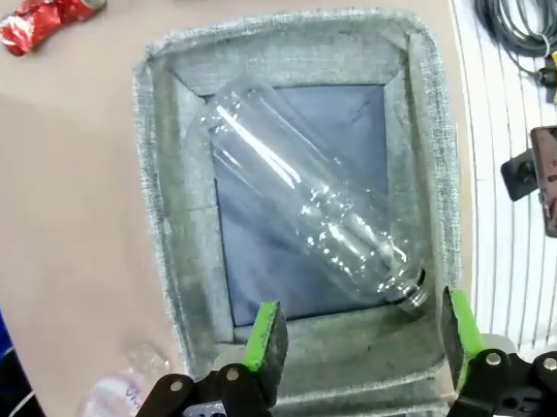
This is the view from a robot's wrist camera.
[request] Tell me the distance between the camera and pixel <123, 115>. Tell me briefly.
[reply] Approximately 33.0 cm.
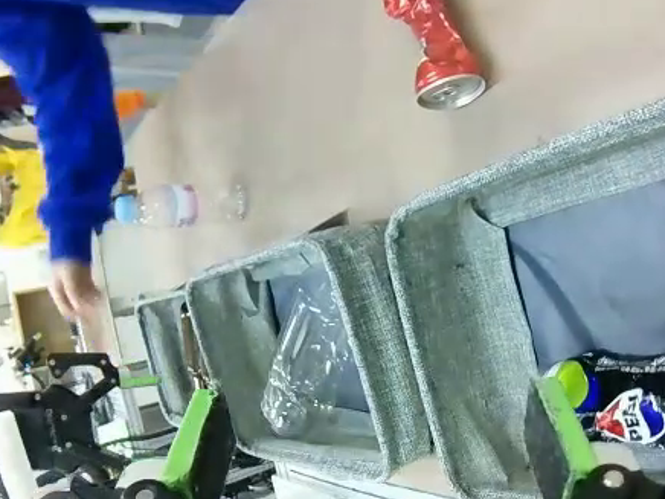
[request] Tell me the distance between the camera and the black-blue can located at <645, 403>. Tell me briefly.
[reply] Approximately 27.0 cm.
